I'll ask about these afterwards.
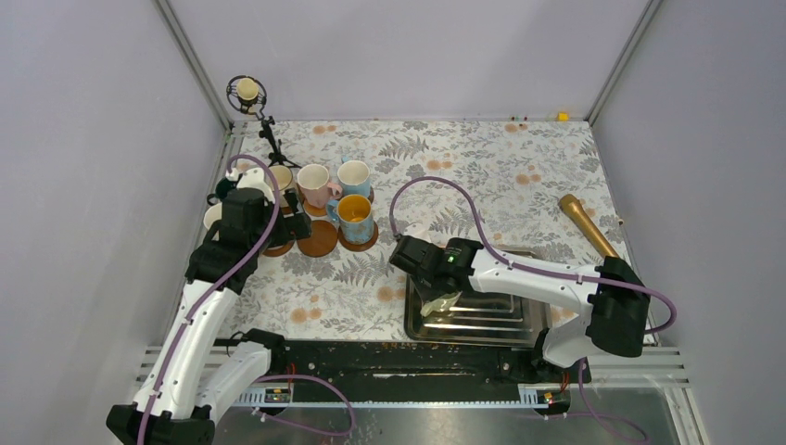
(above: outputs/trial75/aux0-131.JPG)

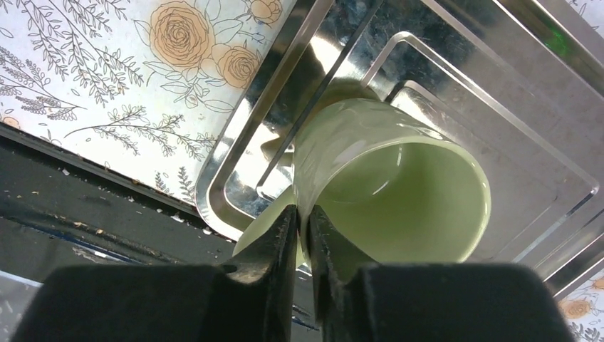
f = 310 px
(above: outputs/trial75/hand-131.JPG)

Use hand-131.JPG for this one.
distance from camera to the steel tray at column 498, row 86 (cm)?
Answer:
21.5 centimetres
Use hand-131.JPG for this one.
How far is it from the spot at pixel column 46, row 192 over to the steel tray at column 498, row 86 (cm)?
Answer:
34.6 centimetres
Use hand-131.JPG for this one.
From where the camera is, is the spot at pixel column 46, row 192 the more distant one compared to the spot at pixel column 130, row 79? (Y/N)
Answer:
Y
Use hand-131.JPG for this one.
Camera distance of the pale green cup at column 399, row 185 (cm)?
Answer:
21.2 centimetres
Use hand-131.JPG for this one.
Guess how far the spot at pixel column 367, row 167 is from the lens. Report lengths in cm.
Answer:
21.9 centimetres
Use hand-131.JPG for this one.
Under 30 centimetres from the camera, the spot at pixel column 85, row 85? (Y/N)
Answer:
Y
